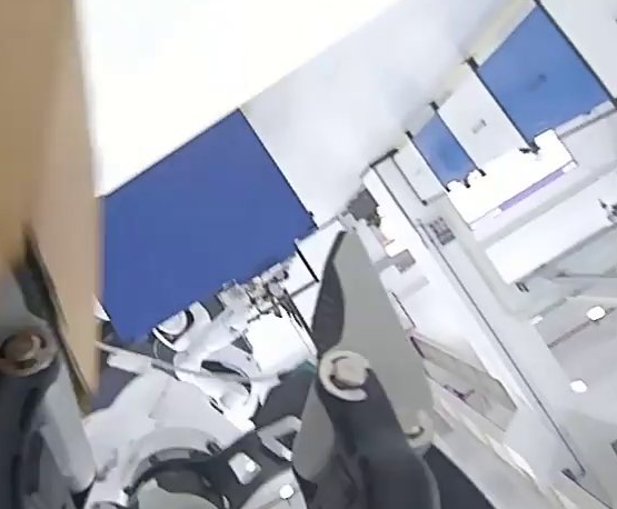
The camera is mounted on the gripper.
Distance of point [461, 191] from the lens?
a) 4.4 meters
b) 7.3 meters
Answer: b) 7.3 meters
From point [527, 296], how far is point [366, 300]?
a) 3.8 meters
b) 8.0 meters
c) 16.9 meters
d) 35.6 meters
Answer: b) 8.0 meters
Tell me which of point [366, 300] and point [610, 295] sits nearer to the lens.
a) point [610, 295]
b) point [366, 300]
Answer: b) point [366, 300]
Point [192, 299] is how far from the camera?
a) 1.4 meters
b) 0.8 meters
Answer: a) 1.4 meters
